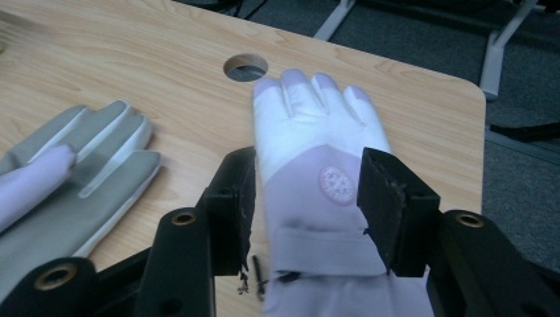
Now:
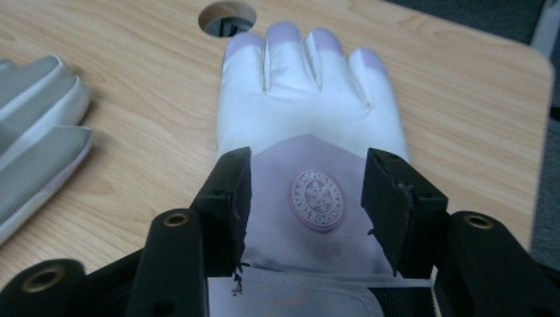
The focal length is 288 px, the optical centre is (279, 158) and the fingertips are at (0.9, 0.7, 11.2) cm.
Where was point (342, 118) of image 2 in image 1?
[346, 133]
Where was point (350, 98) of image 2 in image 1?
[349, 119]
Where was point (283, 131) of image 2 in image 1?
[307, 143]
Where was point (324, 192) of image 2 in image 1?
[340, 180]
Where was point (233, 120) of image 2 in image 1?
[270, 139]
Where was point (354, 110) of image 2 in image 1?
[353, 127]
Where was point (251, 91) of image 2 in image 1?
[281, 118]
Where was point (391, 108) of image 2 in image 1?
[377, 126]
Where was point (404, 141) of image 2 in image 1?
[389, 148]
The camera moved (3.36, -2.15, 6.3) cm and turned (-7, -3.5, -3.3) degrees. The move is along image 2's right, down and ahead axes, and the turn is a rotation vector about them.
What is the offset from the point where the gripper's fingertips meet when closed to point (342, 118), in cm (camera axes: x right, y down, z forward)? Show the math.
Same point in image 1: (346, 133)
Lens distortion: small
Without the rotation = (346, 133) rotated by (7, 3.5, 3.3) degrees = (369, 101)
Parallax in x = 369 - 342 = 27 px
Pixels from centre = 369 - 279 = 90 px
Depth = (focal length * move right - pixels from centre * move ahead) / parallax = (288 * 3.36 - 90 * 6.3) / 27 = (967.68 - 567) / 27 = 400.68 / 27 = 14.8 cm
Right of the camera = (x - centre x) * depth / focal length = (342 - 279) * 14.8 / 288 = 3.2 cm
Down from the camera = (y - centre y) * depth / focal length = (118 - 158) * 14.8 / 288 = -2.1 cm
From the fingertips = (right, down, depth) - fingertips = (3.2, -2.1, 14.8) - (0.9, 0.7, 11.2) = (2.3, -2.8, 3.6) cm
Would closing now pinch that exact spot? no
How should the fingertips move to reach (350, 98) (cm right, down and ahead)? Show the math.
Same point in image 1: (349, 119)
Lens distortion: small
Without the rotation = (349, 119) rotated by (7, 3.5, 3.3) degrees = (373, 86)
Parallax in x = 373 - 350 = 23 px
Pixels from centre = 373 - 279 = 94 px
Depth = (focal length * move right - pixels from centre * move ahead) / parallax = (288 * 3.36 - 94 * 6.3) / 23 = (967.68 - 592.2) / 23 = 375.48 / 23 = 16.3 cm
Right of the camera = (x - centre x) * depth / focal length = (350 - 279) * 16.3 / 288 = 4.0 cm
Down from the camera = (y - centre y) * depth / focal length = (98 - 158) * 16.3 / 288 = -3.4 cm
From the fingertips = (right, down, depth) - fingertips = (4.0, -3.4, 16.3) - (0.9, 0.7, 11.2) = (3.1, -4.1, 5.1) cm
Would closing now pinch that exact spot? no
